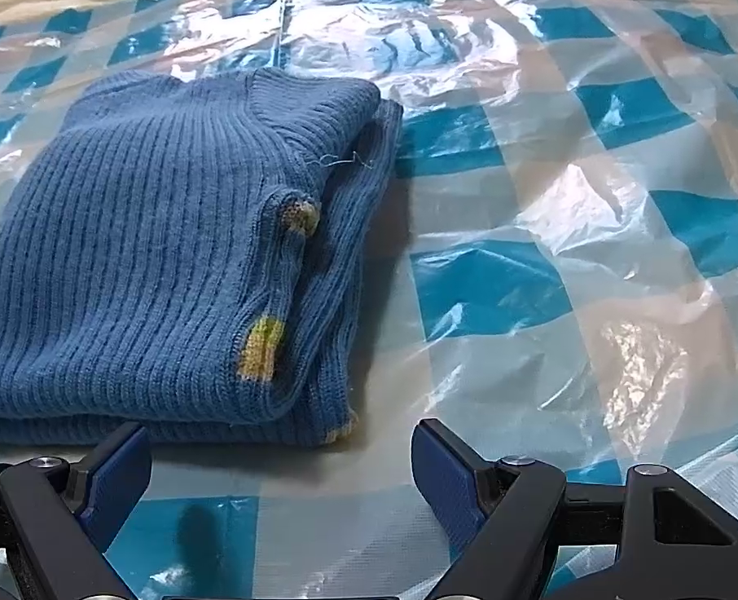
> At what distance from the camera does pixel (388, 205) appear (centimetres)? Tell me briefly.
The estimated depth of pixel (388, 205) from the camera is 26.9 cm.
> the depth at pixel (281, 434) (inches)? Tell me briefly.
Relative to the camera, pixel (281, 434) sits at a depth of 7.0 in.
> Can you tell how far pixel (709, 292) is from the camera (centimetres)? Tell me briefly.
Measured from the camera, pixel (709, 292) is 19.3 cm away.
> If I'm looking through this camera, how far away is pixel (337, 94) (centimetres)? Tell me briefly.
From the lens, pixel (337, 94) is about 26.3 cm away.
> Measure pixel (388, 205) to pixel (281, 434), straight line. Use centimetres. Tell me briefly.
Measured point to point, pixel (388, 205) and pixel (281, 434) are 12.8 cm apart.
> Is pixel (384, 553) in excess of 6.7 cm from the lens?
Yes.
